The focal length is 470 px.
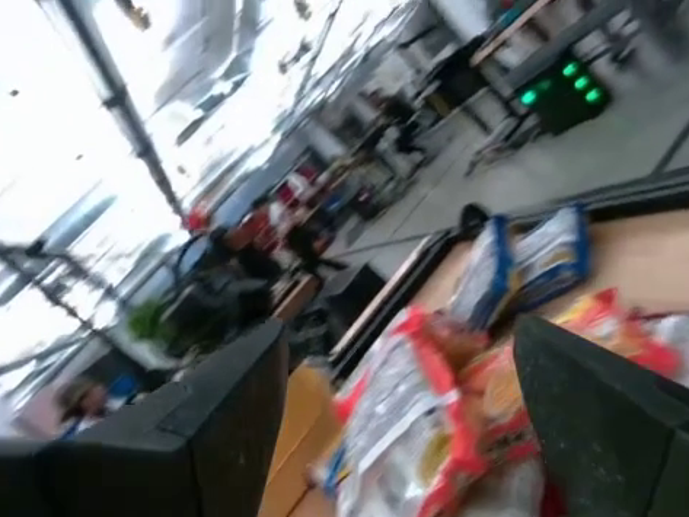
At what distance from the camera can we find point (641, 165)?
2282 millimetres

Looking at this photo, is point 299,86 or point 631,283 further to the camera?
point 299,86

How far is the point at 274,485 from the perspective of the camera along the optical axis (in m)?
0.58

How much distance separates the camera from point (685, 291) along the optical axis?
32.9 cm

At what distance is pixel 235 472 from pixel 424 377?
0.24m

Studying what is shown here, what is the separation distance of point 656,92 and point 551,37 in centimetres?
88.6

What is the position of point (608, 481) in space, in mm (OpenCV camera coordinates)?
(41, 35, 72)

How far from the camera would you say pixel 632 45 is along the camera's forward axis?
320.4 centimetres

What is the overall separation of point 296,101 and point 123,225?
6.561 ft

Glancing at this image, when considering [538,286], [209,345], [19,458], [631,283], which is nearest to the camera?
[19,458]

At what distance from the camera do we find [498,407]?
0.29 meters

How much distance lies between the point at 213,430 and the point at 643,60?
4.02 m

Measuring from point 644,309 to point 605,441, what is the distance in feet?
1.10

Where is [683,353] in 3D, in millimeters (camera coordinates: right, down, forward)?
(184, 51, 249)

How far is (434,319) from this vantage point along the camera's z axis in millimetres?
356

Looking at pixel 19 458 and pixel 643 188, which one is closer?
pixel 19 458

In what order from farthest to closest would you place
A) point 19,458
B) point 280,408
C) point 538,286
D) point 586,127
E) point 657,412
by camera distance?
point 586,127 → point 538,286 → point 280,408 → point 657,412 → point 19,458

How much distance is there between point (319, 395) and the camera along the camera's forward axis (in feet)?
2.04

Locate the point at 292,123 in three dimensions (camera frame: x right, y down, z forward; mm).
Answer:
(-505, -1316, 4617)

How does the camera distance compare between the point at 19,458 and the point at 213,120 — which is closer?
the point at 19,458

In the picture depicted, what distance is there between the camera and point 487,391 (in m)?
0.31

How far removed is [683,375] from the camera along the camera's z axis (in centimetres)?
23.9
